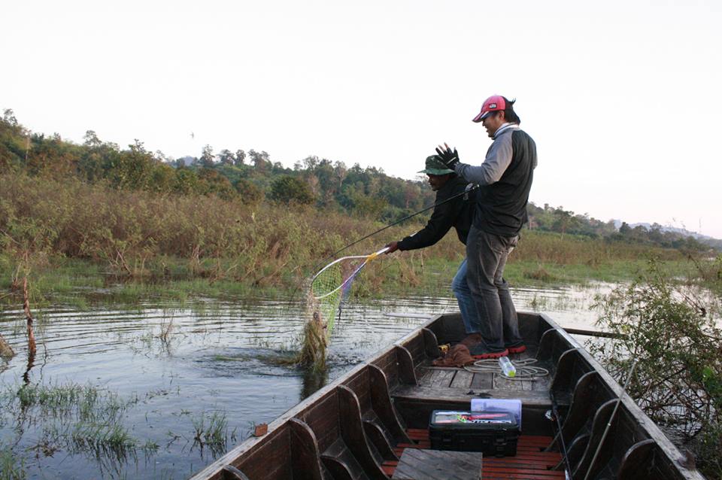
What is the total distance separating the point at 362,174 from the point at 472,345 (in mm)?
59383

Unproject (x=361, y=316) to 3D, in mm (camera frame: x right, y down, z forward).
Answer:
(6, 1262, 11594)

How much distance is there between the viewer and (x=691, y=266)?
1905 centimetres

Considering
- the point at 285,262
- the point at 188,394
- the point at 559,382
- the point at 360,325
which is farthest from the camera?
the point at 285,262

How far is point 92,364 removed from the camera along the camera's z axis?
7.46 metres

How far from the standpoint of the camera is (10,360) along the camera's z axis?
7375mm

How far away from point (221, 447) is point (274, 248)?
1073 cm

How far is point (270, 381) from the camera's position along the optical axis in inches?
284

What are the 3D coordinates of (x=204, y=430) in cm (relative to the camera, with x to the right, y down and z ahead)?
(-123, 151, 555)

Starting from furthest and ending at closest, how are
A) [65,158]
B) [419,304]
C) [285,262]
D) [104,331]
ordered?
[65,158], [285,262], [419,304], [104,331]

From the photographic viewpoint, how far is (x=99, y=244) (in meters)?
16.0

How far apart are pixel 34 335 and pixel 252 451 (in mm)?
6368

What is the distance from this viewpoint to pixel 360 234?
2084cm

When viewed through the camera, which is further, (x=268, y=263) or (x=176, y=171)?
(x=176, y=171)

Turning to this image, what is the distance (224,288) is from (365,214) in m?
17.8

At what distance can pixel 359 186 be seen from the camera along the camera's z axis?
196ft

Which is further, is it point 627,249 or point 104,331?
point 627,249

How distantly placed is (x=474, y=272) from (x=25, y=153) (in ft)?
116

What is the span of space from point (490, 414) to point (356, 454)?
2.88 feet

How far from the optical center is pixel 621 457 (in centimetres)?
355

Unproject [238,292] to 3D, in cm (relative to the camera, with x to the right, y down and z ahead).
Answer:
(-233, 100, 1337)

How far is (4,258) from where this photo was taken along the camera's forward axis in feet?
34.4
